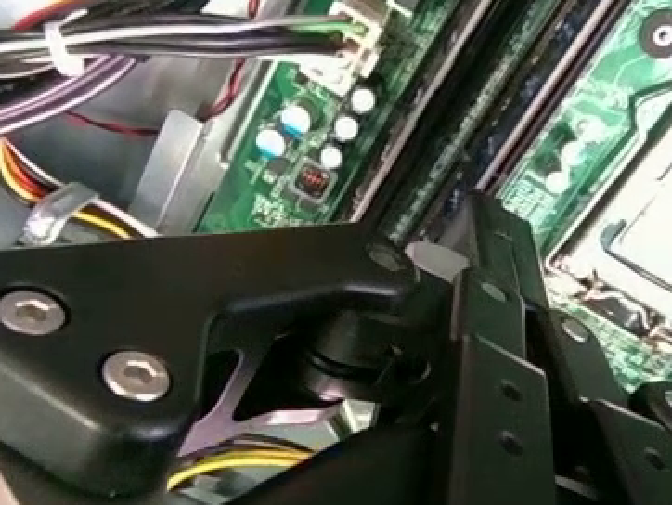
**Question:** Which one is farther, camera-wise: point x=56, y=129 or point x=528, y=77?
**Answer:** Point x=56, y=129.

**Question:** the depth at point x=41, y=32? Roughly is fine.
**Answer:** 0.15 meters.

**Question:** Estimate the distance from the camera to point x=509, y=136. Roughly is fine.
**Answer:** 0.19 meters.

**Question:** How far off is point x=502, y=348 from whoever took this picture? Roughly is fine.
**Answer:** 0.10 meters.

**Question:** Estimate the real-world distance between point x=206, y=127 and point x=444, y=310. Roughly is fine.
**Answer:** 0.12 meters.

**Question:** Is point x=444, y=310 or is point x=206, y=127 the farther one from the camera?
**Answer:** Point x=206, y=127.

